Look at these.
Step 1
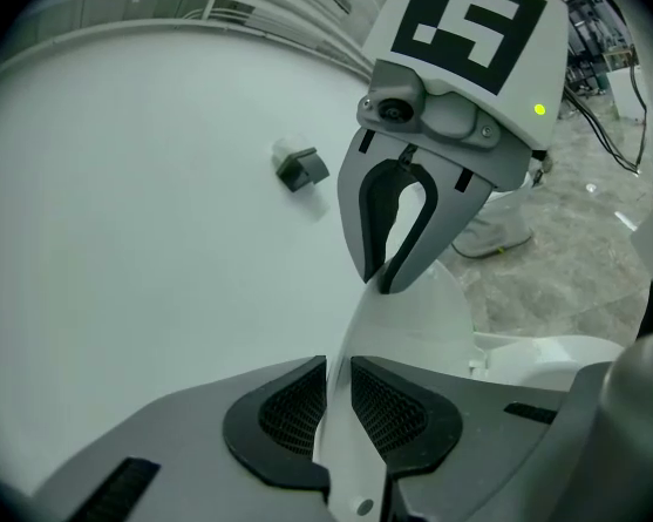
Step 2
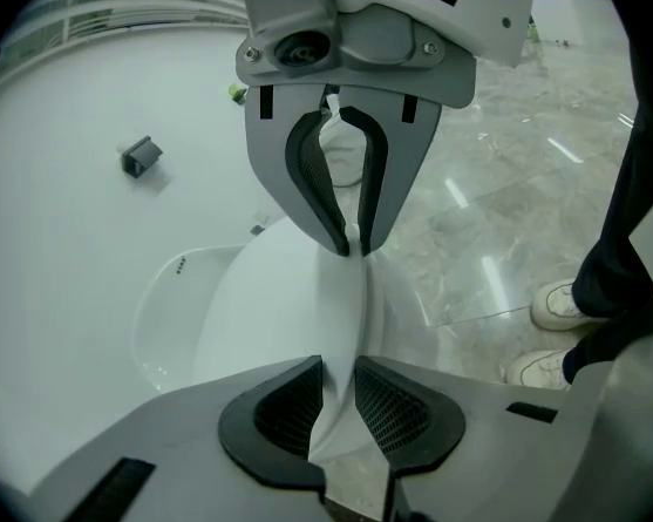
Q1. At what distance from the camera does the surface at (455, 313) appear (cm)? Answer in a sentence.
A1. The surface at (455, 313) lies at roughly 43.7 cm from the camera.

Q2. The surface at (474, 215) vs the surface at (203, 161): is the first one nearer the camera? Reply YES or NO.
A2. YES

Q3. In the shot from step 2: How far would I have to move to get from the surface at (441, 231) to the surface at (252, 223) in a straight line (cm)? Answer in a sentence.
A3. The 3D distance between the surface at (441, 231) and the surface at (252, 223) comes to 97.9 cm.

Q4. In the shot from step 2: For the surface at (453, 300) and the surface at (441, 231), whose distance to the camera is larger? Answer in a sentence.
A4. From the camera's viewpoint, the farther of the surface at (453, 300) and the surface at (441, 231) is the surface at (441, 231).

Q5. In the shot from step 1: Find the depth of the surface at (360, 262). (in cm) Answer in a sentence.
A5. The z-distance from the camera to the surface at (360, 262) is 12.9 cm.

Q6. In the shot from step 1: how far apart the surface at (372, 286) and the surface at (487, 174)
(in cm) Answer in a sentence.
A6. The distance from the surface at (372, 286) to the surface at (487, 174) is 10.0 cm.

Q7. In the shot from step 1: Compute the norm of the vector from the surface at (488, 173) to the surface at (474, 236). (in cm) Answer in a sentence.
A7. From the surface at (488, 173) to the surface at (474, 236) it is 135.3 cm.

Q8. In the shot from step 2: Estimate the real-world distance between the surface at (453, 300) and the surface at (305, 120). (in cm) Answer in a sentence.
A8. The 3D distance between the surface at (453, 300) and the surface at (305, 120) comes to 58.0 cm.

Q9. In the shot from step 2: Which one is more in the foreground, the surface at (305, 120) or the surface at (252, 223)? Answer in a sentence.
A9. When the surface at (305, 120) and the surface at (252, 223) are compared by distance to the camera, the closer is the surface at (305, 120).

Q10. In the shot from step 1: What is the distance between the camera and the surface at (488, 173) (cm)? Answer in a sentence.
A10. The picture puts the surface at (488, 173) at a depth of 6.3 cm.

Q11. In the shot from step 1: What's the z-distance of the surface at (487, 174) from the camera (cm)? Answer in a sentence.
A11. Along the camera's viewing axis, the surface at (487, 174) is 6.3 cm out.

